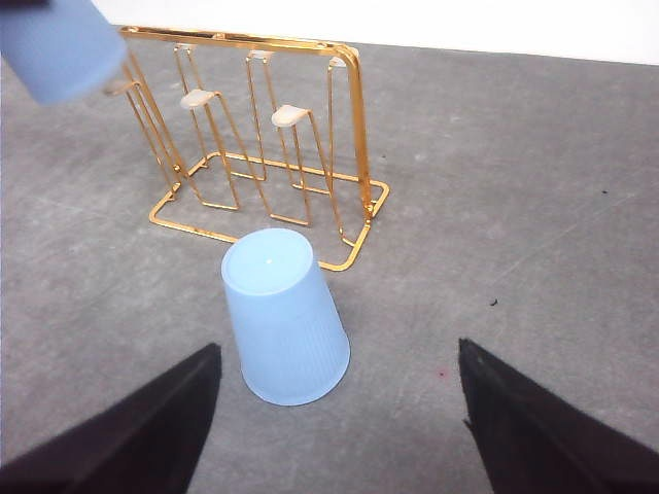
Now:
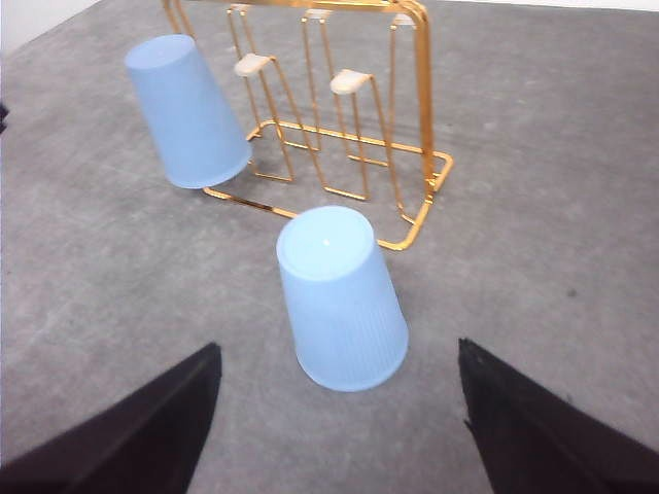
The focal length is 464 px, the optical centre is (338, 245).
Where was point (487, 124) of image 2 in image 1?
[418, 155]
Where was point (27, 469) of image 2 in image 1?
on the gripper
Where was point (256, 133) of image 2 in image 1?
[203, 164]
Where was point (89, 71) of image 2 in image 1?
[27, 107]
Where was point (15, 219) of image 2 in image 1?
out of view
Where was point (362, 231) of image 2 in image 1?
[302, 248]
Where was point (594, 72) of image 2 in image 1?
[509, 109]
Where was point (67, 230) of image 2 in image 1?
[4, 263]
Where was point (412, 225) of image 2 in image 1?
[352, 248]
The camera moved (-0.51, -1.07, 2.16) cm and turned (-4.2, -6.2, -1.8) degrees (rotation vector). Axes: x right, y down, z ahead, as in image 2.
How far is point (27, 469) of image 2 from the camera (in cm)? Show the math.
Same point in image 1: it moves with the camera, so can't triangulate
Estimated depth ~ 6.9 cm
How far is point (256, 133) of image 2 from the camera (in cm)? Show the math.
Same point in image 1: (203, 164)
Lens distortion: small
Corrected for the turn = (203, 164) rotated by (4.2, 6.2, 1.8) degrees = (257, 127)
Disparity in y = 127 - 133 = -6 px, too small to triangulate
Estimated depth ~ 52.8 cm
